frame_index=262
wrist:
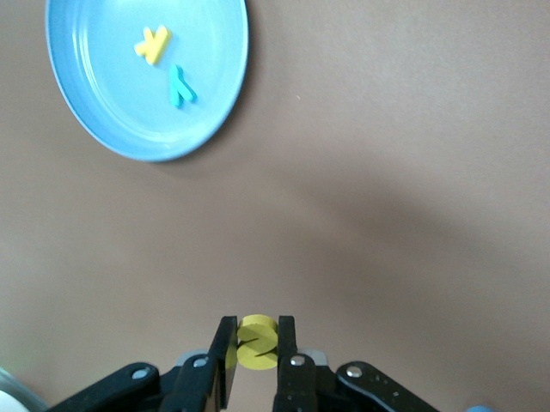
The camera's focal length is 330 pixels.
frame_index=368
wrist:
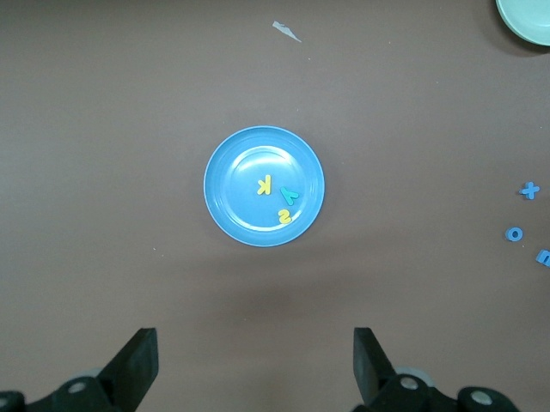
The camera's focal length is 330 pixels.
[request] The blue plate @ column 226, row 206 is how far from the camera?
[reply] 56.0 cm
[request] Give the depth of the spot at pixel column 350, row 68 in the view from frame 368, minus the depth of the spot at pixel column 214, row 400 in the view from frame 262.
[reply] 43.8 cm
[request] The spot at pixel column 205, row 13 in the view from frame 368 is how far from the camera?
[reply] 54.1 cm
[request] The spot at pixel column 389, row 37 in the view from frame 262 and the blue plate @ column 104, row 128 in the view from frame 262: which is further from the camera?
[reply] the blue plate @ column 104, row 128 in the view from frame 262
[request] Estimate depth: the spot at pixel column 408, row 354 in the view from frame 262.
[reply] 29.8 cm
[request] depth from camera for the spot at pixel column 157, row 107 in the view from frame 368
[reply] 55.6 cm
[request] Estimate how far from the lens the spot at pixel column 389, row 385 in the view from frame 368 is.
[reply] 10.7 cm
